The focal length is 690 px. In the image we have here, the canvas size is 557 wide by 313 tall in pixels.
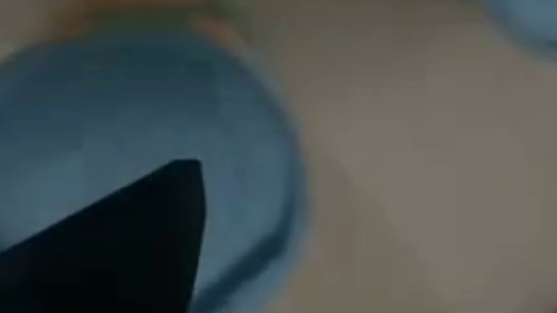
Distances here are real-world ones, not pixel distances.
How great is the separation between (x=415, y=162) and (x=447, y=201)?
0.017 m

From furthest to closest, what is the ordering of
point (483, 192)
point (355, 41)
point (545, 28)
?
1. point (483, 192)
2. point (355, 41)
3. point (545, 28)

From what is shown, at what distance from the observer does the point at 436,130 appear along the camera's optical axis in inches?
7.56

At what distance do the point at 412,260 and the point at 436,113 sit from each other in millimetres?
47

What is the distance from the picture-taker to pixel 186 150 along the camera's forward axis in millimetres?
133

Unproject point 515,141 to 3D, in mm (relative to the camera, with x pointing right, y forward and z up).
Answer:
(69, 196, 4)

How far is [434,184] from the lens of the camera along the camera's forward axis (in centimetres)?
19.9

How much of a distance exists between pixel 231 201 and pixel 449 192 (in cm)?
8.9

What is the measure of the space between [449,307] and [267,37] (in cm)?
10.4

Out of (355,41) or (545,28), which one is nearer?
(545,28)

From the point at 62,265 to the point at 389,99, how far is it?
0.128m

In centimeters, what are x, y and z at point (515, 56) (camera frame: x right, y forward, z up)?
(6.6, 18.5, 2.8)

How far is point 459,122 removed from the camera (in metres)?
0.191

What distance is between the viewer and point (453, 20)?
0.588 ft

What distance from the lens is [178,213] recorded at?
98 mm

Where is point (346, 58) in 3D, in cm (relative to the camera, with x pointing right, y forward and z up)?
(1.8, 18.1, 2.6)

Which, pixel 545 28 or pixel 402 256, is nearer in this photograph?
pixel 545 28

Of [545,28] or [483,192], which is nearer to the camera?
[545,28]

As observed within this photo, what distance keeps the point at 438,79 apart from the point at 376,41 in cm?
2.1

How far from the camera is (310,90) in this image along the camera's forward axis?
0.602ft

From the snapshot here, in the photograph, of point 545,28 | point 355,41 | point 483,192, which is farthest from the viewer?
point 483,192

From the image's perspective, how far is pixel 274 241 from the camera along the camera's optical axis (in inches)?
5.30

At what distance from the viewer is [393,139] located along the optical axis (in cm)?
19.2
